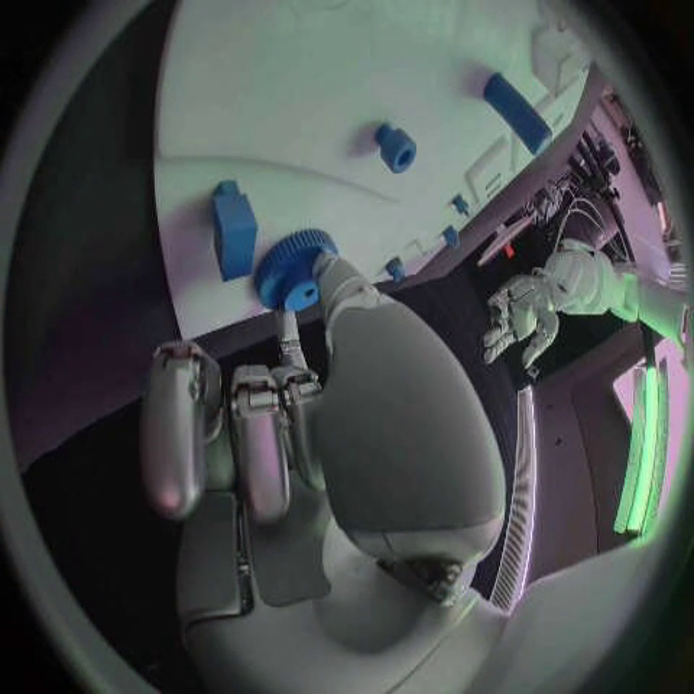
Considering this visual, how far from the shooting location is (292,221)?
0.094 m

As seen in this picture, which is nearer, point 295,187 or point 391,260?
point 295,187

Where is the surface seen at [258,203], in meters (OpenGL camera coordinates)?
(-0.036, 0.050, -0.072)

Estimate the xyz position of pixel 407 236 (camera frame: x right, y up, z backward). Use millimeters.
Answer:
(72, 96, -193)

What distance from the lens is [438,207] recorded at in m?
0.172

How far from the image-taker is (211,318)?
0.116 m

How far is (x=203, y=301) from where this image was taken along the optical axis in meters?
0.098

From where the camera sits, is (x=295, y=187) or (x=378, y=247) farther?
(x=378, y=247)

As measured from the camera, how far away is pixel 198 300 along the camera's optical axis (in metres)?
0.094

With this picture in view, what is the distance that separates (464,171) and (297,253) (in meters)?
0.169

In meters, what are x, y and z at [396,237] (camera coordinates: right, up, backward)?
(0.057, 0.089, -0.183)

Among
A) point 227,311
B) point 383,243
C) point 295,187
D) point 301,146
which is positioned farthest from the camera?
point 383,243

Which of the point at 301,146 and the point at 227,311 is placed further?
the point at 227,311

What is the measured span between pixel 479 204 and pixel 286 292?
29.9 cm

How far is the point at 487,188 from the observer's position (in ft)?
0.562

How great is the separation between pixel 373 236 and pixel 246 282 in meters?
0.108

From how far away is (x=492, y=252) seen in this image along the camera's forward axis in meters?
1.215

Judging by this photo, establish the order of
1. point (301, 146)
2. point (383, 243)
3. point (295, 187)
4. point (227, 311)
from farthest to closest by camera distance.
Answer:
point (383, 243) → point (227, 311) → point (295, 187) → point (301, 146)

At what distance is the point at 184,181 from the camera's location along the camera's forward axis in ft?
0.141

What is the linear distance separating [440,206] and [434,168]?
73 millimetres

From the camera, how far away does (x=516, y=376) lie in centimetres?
211.2

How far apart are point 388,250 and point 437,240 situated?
0.437 ft

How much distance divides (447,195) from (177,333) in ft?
0.827
